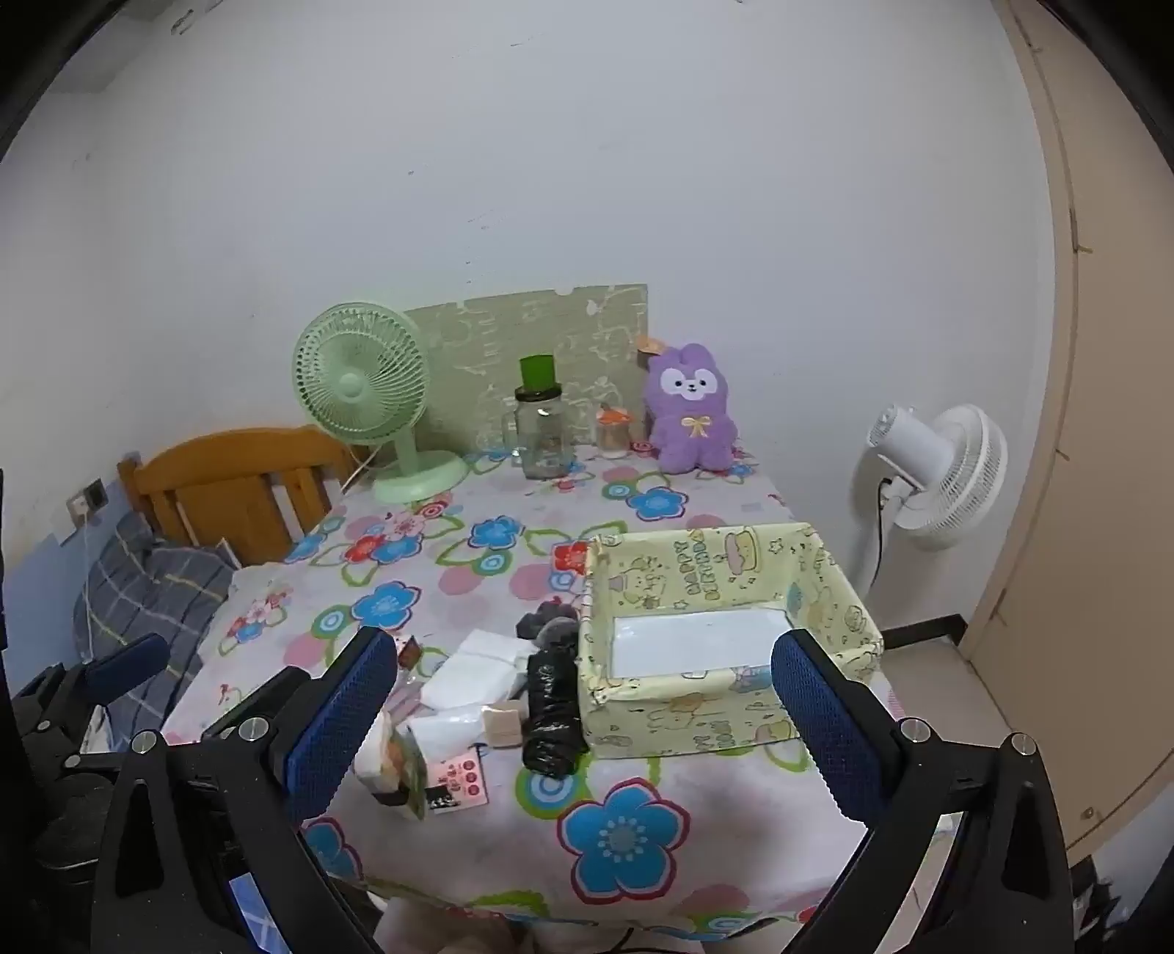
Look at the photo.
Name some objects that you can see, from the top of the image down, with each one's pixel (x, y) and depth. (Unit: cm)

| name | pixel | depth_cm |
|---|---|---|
| green desk fan | [360, 370] | 53.8 |
| purple plush toy | [685, 392] | 67.2 |
| white electric fan | [950, 470] | 59.2 |
| wooden chair | [205, 490] | 85.5 |
| black plastic bag roll | [554, 741] | 27.5 |

